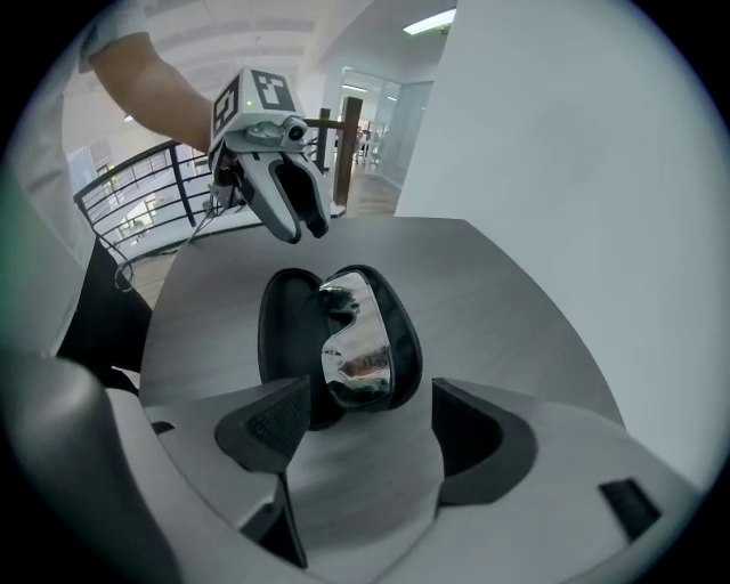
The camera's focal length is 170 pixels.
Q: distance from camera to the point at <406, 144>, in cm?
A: 280.4 centimetres
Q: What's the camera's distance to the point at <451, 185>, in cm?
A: 53.5 centimetres
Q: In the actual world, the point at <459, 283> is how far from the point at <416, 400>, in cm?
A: 21.4 centimetres
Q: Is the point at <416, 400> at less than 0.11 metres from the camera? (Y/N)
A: N
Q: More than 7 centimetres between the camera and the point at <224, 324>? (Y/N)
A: Y
